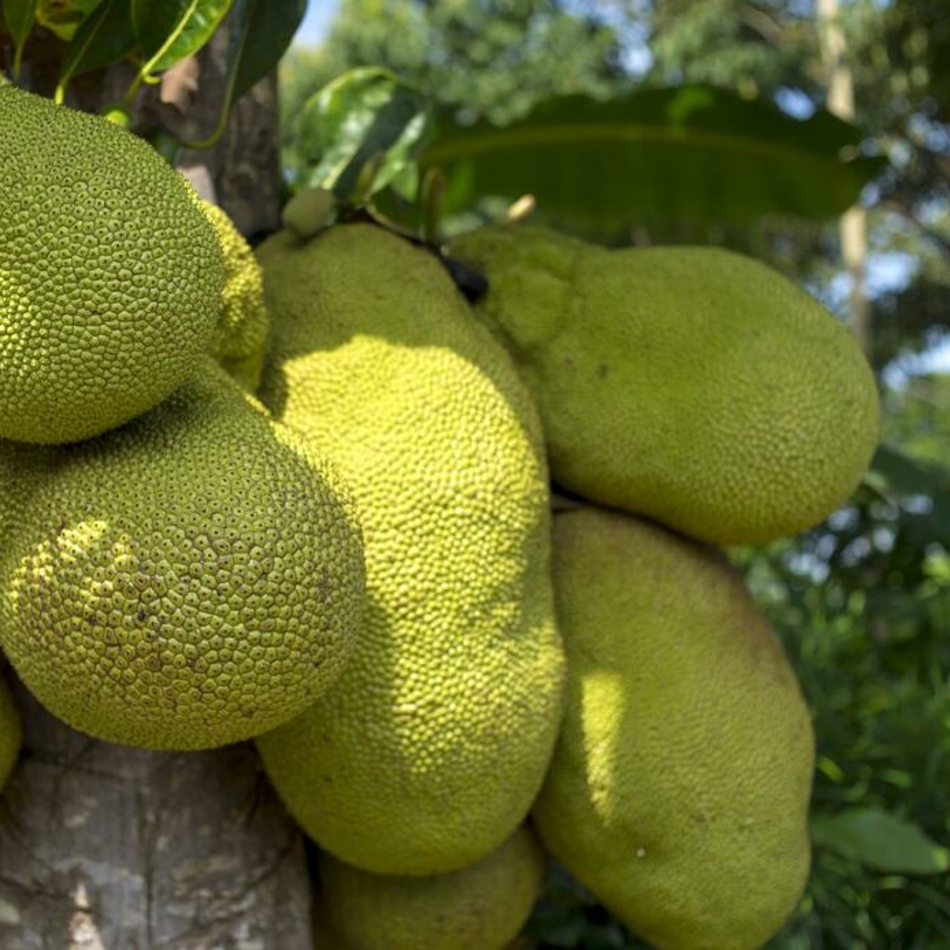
How far is the large leaf at (660, 158) to the green jackfruit at (427, 557), in m? Digits only. Answer: 0.95
What distance is there between the point at (508, 175) and the point at (234, 653), in m? Digits only. Answer: 1.12
Depth of the large leaf at (660, 158) from the viewer, in m? Digits only. Answer: 2.21
The point at (496, 534) nearer to the lens than the point at (508, 175)? Reply YES or NO. Answer: YES.
Looking at this photo, is the point at (234, 653) farther from the camera than the point at (401, 359)? Reply YES or NO. Answer: NO.
Could you tell me how far apart the point at (401, 359) and the point at (496, 534) really are, in m? Digits only. Answer: 0.14
